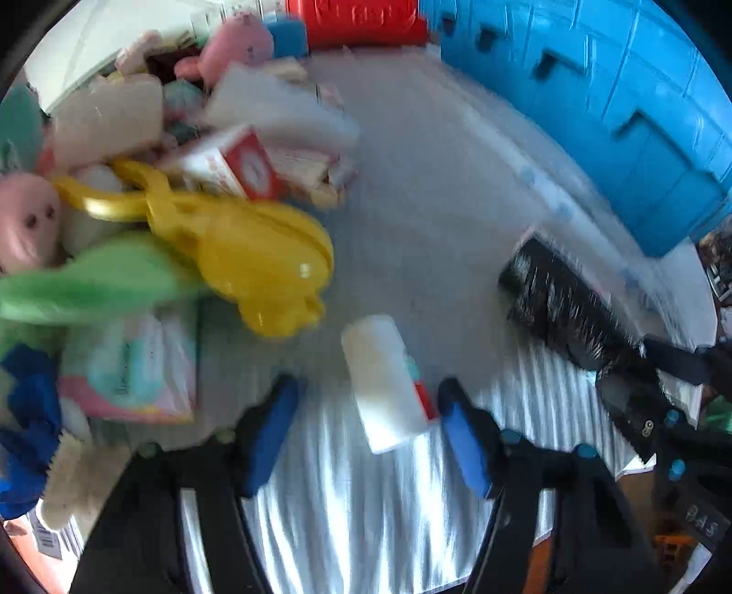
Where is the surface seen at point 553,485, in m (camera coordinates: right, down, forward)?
(0.054, 0.051, 0.056)

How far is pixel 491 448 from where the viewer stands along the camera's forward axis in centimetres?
7.2

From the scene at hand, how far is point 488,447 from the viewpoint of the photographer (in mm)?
72

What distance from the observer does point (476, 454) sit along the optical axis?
74 millimetres

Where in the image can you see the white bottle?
(384, 379)

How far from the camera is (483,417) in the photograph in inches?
3.39

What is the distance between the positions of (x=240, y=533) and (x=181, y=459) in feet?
0.116

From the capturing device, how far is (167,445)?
98 millimetres

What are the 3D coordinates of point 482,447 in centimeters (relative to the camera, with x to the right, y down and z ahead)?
(3.5, 4.2, 7.3)

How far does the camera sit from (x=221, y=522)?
42 millimetres

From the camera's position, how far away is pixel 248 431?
79mm

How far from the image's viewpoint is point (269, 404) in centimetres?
9.6
